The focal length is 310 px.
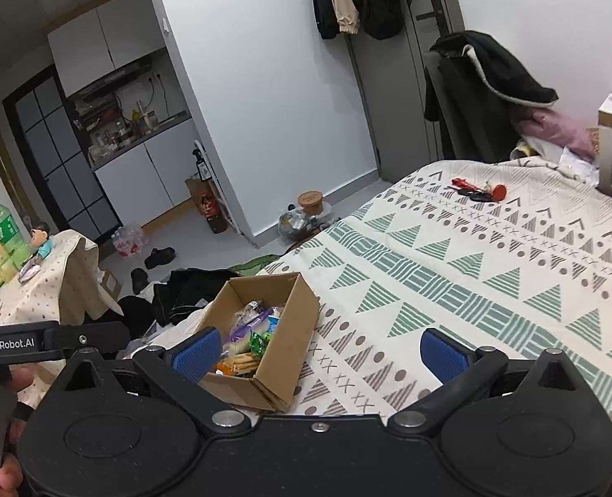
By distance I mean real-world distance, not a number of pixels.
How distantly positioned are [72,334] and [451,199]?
0.746 m

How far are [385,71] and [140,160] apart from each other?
6.574 feet

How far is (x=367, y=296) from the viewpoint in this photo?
1.764 feet

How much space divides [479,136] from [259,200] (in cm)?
117.0

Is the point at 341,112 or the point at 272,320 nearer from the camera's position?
the point at 272,320

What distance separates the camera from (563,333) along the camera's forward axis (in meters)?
0.313

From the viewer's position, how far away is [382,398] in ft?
1.177

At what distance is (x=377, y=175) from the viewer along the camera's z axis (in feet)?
6.467

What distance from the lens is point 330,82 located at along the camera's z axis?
157.4 cm

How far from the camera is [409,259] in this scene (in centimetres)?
57.6

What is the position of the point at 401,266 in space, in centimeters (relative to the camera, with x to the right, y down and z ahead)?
(18.1, 3.4, 57.0)

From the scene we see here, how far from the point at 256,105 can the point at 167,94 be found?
1.792 meters

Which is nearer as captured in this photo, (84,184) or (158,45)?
(158,45)

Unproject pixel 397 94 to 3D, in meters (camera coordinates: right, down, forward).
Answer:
(0.482, -0.830, 1.468)

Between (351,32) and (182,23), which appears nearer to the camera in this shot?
(182,23)

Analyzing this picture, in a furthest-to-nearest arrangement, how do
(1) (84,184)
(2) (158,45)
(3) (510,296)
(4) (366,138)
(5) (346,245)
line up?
(1) (84,184) > (2) (158,45) > (4) (366,138) > (5) (346,245) > (3) (510,296)

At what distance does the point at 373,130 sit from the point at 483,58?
1134 mm

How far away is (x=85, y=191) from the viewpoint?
98.30 inches

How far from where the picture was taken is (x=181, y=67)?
1227 mm

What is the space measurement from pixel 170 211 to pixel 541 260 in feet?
8.815

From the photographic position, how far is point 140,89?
241.1cm

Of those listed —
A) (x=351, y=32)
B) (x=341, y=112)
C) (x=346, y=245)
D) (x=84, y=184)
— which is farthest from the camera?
(x=84, y=184)

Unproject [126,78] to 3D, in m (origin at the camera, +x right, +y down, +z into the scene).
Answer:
(-1.657, -1.561, 2.181)
